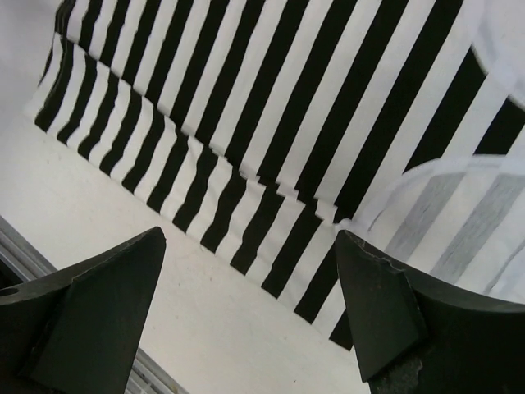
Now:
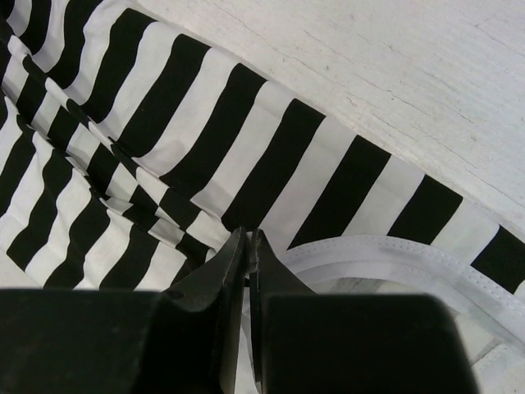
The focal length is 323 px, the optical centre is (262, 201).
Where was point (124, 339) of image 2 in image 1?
on the gripper
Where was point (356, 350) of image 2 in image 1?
on the gripper
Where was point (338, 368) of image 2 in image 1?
on the gripper
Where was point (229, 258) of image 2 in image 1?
on the gripper
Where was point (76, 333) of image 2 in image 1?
on the gripper
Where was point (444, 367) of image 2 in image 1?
on the gripper
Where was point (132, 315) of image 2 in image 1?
on the gripper
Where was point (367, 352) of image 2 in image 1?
on the gripper
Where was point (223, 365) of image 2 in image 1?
on the gripper
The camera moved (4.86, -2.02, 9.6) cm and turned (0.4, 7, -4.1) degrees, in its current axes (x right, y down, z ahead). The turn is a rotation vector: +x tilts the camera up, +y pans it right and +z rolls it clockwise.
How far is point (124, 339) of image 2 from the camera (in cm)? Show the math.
Same point in image 1: it moves with the camera, so can't triangulate
Depth by eye ≈ 3.0 cm
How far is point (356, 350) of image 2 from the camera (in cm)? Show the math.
Same point in image 1: it moves with the camera, so can't triangulate
Depth by eye ≈ 3.0 cm
